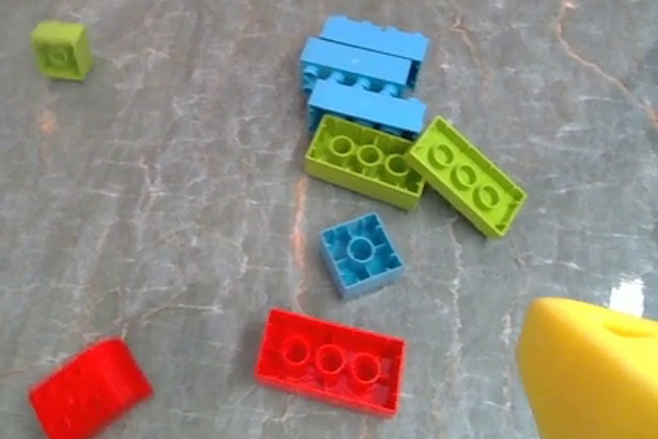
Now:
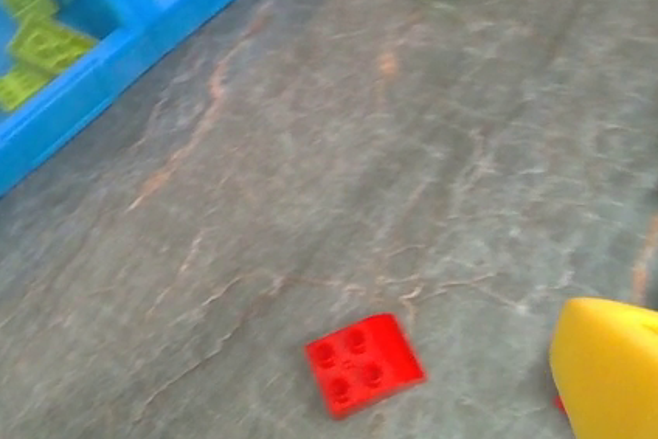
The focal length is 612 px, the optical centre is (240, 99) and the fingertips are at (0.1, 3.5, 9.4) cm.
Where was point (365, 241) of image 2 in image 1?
[65, 305]
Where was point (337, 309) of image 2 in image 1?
[55, 366]
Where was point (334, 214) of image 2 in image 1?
[29, 291]
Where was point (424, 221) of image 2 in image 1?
[115, 263]
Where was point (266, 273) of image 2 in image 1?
out of view
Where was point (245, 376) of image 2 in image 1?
out of view
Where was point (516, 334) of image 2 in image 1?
[217, 334]
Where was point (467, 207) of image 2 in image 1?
[150, 234]
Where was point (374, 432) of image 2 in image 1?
out of view
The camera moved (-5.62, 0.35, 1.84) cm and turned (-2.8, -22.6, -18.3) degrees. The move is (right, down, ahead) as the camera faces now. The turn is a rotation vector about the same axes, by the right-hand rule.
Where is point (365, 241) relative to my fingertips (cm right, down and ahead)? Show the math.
Match in image 1: (65, 305)
Lens distortion: small
Without the rotation = (65, 305) rotated by (2.8, 22.6, 18.3) degrees = (260, 239)
Shift in x = 260 − 365 = -105 px
Pixels from centre = 260 − 240 = 20 px
Depth = (focal length × move right − pixels from centre × move ahead) ÷ shift = (612 × (-5.62) − 20 × 1.84) ÷ (-105) = (-3439.44 − 36.8) ÷ (-105) = -3476.24 ÷ (-105) = 33.1 cm
Right of the camera = (x − centre x) × depth ÷ focal length = (365 − 240) × 33.1 ÷ 612 = 6.8 cm
Down from the camera = (y − centre y) × depth ÷ focal length = (241 − 99) × 33.1 ÷ 612 = 7.7 cm
Offset = (right, down, depth) − fingertips = (6.8, 7.7, 33.1) − (0.1, 3.5, 9.4) = (6.7, 4.2, 23.7) cm
Between the fingers? no
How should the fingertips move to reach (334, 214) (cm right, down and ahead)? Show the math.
Match in image 1: (29, 291)
Lens distortion: small
Without the rotation = (29, 291) rotated by (2.8, 22.6, 18.3) degrees = (235, 214)
Shift in x = 235 − 334 = -99 px
Pixels from centre = 235 − 240 = -5 px
Depth = (focal length × move right − pixels from centre × move ahead) ÷ shift = (612 × (-5.62) − (-5) × 1.84) ÷ (-99) = (-3439.44 − (-9.2)) ÷ (-99) = -3430.24 ÷ (-99) = 34.6 cm
Right of the camera = (x − centre x) × depth ÷ focal length = (334 − 240) × 34.6 ÷ 612 = 5.3 cm
Down from the camera = (y − centre y) × depth ÷ focal length = (214 − 99) × 34.6 ÷ 612 = 6.5 cm
Offset = (right, down, depth) − fingertips = (5.3, 6.5, 34.6) − (0.1, 3.5, 9.4) = (5.2, 3.0, 25.2) cm
Between the fingers? no
